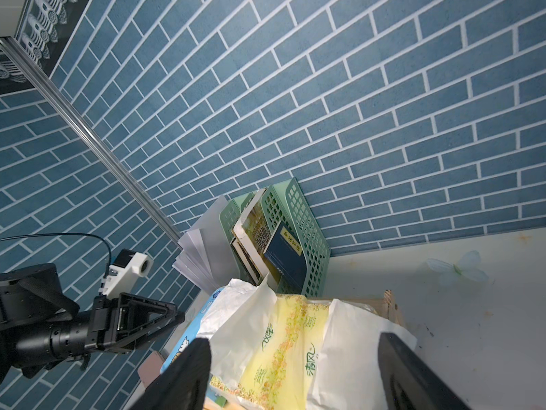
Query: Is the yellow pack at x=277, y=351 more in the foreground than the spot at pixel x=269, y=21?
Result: Yes
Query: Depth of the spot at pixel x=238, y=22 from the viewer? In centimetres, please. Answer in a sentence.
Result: Along the camera's viewing axis, the spot at pixel x=238, y=22 is 48.1 centimetres out.
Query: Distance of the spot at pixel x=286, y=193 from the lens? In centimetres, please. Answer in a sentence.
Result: Measured from the camera, the spot at pixel x=286, y=193 is 59.1 centimetres away.
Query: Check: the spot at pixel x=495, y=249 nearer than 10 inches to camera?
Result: No
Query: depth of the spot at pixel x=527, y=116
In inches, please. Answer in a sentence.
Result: The estimated depth of the spot at pixel x=527, y=116 from the camera is 15.4 inches.
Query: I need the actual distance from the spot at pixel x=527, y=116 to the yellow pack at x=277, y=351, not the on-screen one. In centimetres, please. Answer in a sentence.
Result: The yellow pack at x=277, y=351 lies at a distance from the spot at pixel x=527, y=116 of about 56.8 centimetres.
